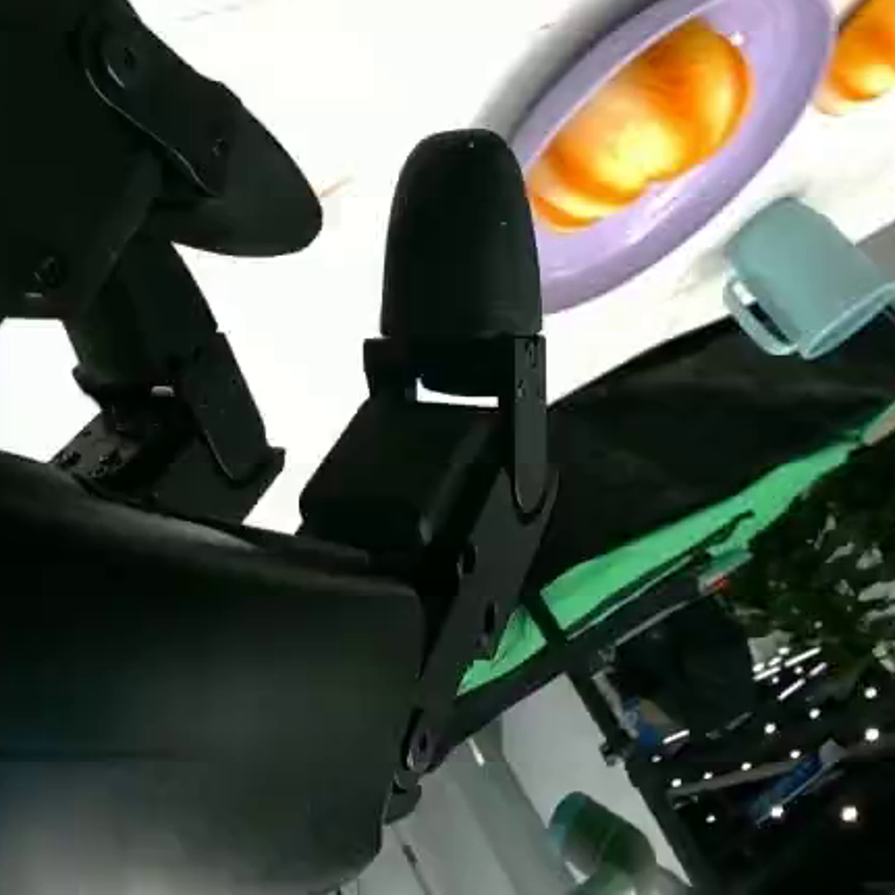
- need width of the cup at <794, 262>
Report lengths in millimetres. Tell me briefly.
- Best guess: 109 millimeters.
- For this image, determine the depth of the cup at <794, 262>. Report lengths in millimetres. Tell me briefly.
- About 554 millimeters.
